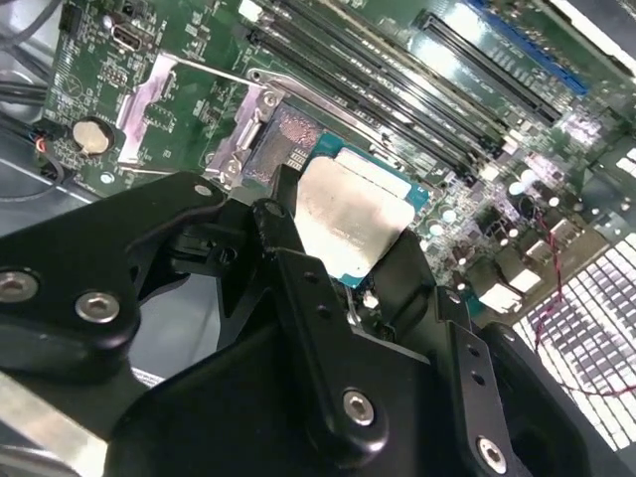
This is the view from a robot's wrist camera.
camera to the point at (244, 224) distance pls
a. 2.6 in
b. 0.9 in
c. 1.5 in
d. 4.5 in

d

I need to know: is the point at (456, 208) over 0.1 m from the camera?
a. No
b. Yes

b

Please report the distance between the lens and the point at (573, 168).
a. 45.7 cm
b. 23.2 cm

b

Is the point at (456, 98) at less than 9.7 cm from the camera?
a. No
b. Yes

a

